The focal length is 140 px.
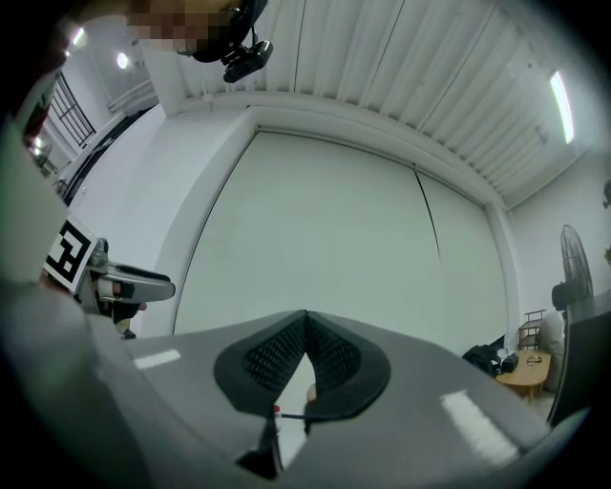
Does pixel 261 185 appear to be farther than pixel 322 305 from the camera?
Yes

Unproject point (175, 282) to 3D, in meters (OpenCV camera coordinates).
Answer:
(-0.724, 0.227, 0.608)

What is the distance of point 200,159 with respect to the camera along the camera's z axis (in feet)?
2.376

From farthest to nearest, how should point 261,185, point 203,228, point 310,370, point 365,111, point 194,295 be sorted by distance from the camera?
1. point 365,111
2. point 261,185
3. point 203,228
4. point 194,295
5. point 310,370

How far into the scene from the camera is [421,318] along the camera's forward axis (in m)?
0.722

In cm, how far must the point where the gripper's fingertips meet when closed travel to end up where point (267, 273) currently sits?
66.8

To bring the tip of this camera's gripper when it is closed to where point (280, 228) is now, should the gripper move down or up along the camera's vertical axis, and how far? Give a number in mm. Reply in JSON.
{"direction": "up", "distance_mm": 124}

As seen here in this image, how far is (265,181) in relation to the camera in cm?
96.1

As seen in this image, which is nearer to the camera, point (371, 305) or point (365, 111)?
point (371, 305)

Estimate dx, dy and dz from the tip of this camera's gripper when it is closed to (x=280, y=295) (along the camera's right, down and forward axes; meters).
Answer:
(-0.132, 0.225, 0.591)

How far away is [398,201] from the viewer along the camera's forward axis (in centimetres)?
105.6

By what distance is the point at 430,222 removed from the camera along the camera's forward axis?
103.6cm

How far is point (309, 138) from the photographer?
1238mm

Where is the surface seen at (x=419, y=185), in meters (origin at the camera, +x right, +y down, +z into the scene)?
(1.144, -0.563, 1.206)

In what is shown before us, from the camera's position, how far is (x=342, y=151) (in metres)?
1.214

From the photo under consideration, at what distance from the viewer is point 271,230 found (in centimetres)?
82.5

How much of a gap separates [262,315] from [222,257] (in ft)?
1.250

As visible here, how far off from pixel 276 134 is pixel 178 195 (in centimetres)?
107.9

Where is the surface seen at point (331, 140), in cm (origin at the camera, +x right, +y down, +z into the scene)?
(23.6, -98.1, 124.2)

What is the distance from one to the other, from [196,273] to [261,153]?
1031mm

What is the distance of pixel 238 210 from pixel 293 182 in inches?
16.75

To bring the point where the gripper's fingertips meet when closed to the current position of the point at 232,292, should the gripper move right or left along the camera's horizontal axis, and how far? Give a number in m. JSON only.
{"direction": "left", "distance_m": 0.381}

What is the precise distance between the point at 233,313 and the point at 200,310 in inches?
7.42

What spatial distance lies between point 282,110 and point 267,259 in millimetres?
1358

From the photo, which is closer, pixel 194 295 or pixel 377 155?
pixel 194 295

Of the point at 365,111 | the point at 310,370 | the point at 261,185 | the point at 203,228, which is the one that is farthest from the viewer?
the point at 365,111

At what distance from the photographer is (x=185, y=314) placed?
58.9cm
